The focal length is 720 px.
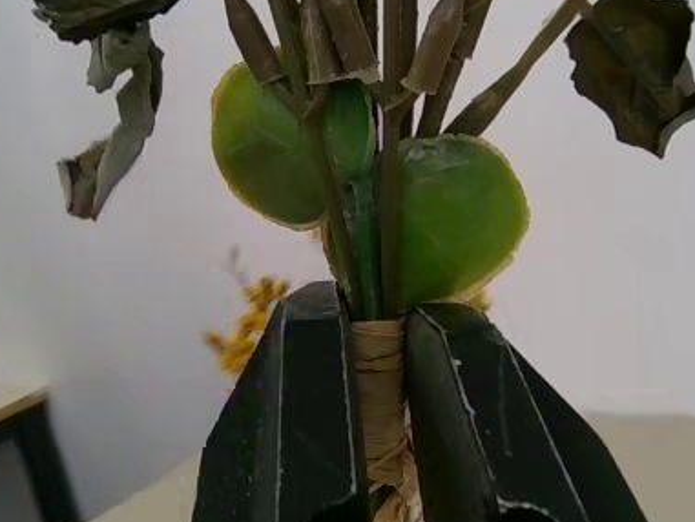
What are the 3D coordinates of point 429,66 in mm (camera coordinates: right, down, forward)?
(11, -25, 94)

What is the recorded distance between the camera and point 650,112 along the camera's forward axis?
12.0 centimetres

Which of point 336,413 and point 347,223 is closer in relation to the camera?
point 336,413

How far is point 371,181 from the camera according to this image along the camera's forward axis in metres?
0.094

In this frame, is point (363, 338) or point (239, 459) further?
point (363, 338)

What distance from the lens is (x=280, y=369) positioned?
7.4 centimetres

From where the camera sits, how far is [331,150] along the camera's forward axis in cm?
9.4

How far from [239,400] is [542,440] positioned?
2.9 cm

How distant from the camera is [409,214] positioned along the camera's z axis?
9.5cm

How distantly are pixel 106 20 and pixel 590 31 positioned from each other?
78 millimetres

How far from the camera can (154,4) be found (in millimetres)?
100

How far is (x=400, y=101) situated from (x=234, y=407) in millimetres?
45

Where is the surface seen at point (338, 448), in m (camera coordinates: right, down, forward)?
(-0.001, 0.016, 0.064)

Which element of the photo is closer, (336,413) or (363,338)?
(336,413)

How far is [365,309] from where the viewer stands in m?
0.098

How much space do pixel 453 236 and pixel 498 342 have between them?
1.9cm

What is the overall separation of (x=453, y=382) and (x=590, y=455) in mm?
14

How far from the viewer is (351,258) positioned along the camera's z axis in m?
0.098

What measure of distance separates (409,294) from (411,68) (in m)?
0.030

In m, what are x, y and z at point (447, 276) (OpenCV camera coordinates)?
(0.014, 0.002, 0.099)

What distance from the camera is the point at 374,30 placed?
0.096 metres
